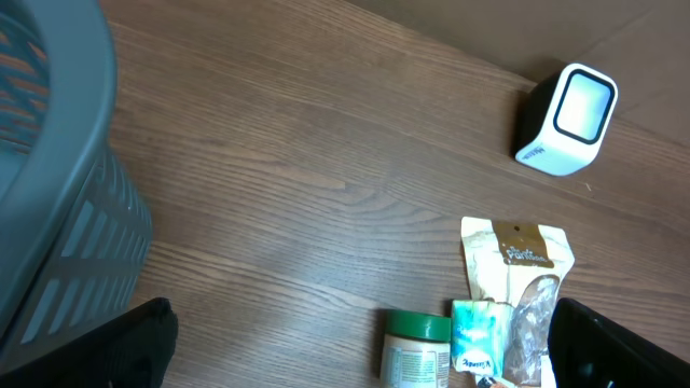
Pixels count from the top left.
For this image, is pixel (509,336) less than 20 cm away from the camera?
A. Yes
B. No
B. No
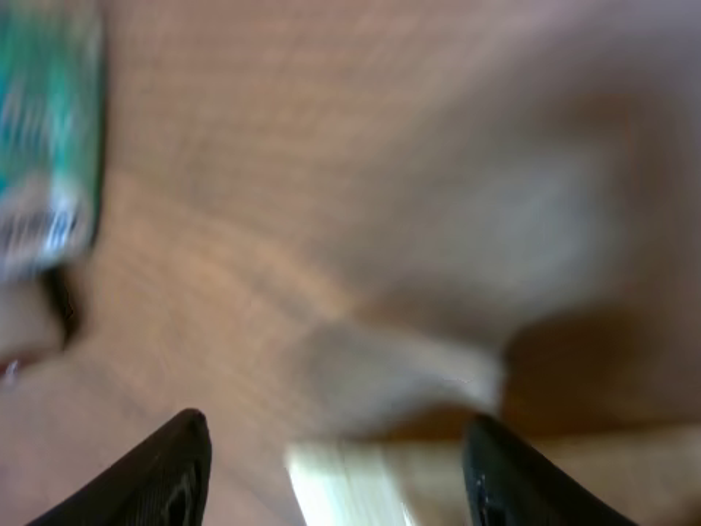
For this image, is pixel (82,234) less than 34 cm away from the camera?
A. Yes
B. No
A. Yes
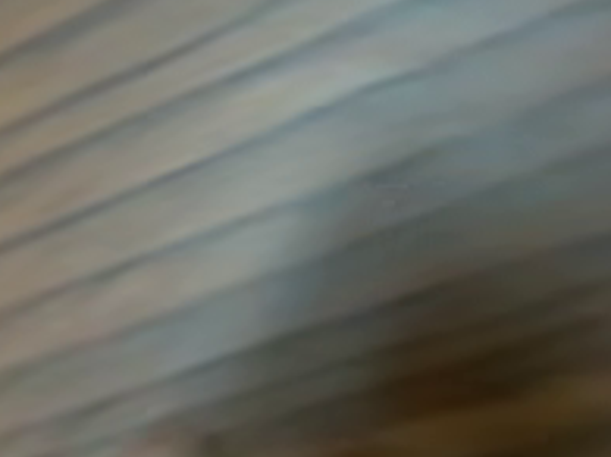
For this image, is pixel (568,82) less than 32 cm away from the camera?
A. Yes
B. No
A. Yes
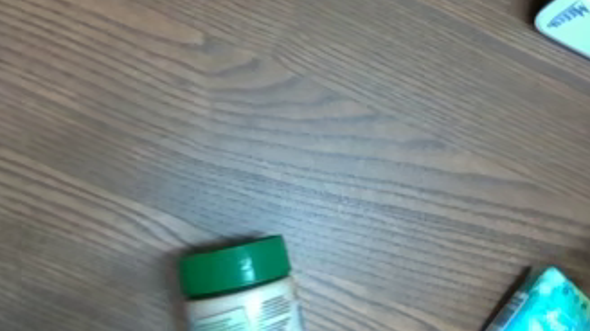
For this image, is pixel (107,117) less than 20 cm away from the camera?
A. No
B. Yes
A. No
